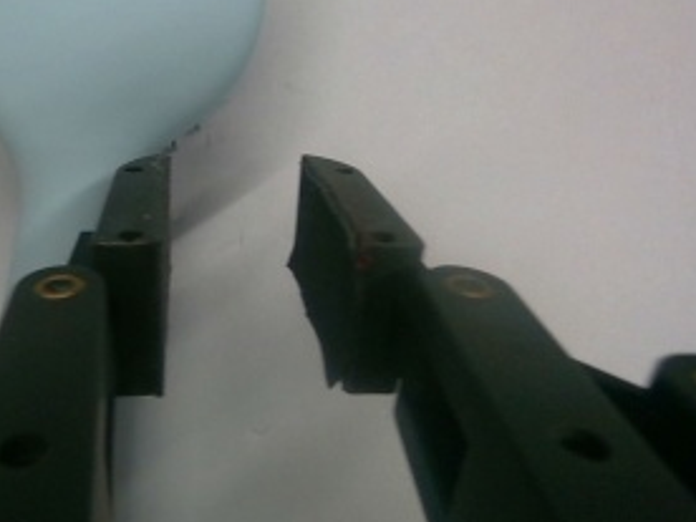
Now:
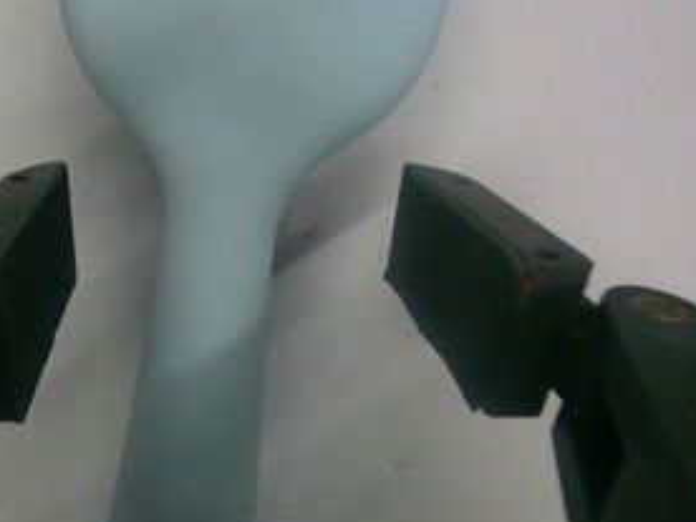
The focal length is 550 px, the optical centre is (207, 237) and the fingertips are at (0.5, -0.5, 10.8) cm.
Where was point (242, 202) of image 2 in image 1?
[89, 185]
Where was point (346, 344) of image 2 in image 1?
[214, 322]
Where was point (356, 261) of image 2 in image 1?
[221, 245]
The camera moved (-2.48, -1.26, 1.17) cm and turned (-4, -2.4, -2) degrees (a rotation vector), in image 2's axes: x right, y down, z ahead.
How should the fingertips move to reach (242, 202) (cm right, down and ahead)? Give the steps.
In image 1: (89, 185)
Lens distortion: small
Without the rotation = (89, 185) rotated by (4, 2.4, 2) degrees = (114, 143)
Shift in x = 114 - 242 = -128 px
Pixels from centre = 114 - 207 = -93 px
Depth = (focal length · move right - pixels from centre · move ahead) / shift = (550 · (-2.48) - (-93) · 1.17) / (-128) = (-1364 - (-108.81)) / (-128) = -1255.19 / (-128) = 9.8 cm
Right of the camera = (x - centre x) · depth / focal length = (242 - 207) · 9.8 / 550 = 0.6 cm
Down from the camera = (y - centre y) · depth / focal length = (202 - 237) · 9.8 / 550 = -0.6 cm
Offset = (right, down, depth) - fingertips = (0.6, -0.6, 9.8) - (0.5, -0.5, 10.8) = (0.1, -0.1, -1.0) cm
If I closed now, would that point be between the fingertips? yes
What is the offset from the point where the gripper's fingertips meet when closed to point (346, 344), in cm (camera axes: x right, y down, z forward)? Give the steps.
In image 1: (214, 322)
Lens distortion: small
Without the rotation = (214, 322) rotated by (4, 2.4, 2) degrees = (235, 284)
Shift in x = 235 - 346 = -111 px
Pixels from centre = 235 - 207 = 28 px
Depth = (focal length · move right - pixels from centre · move ahead) / shift = (550 · (-2.48) - 28 · 1.17) / (-111) = (-1364 - 32.76) / (-111) = -1396.76 / (-111) = 12.6 cm
Right of the camera = (x - centre x) · depth / focal length = (346 - 207) · 12.6 / 550 = 3.2 cm
Down from the camera = (y - centre y) · depth / focal length = (344 - 237) · 12.6 / 550 = 2.5 cm
Offset = (right, down, depth) - fingertips = (3.2, 2.5, 12.6) - (0.5, -0.5, 10.8) = (2.7, 3.0, 1.8) cm
If I closed now, would that point be between the fingertips? no
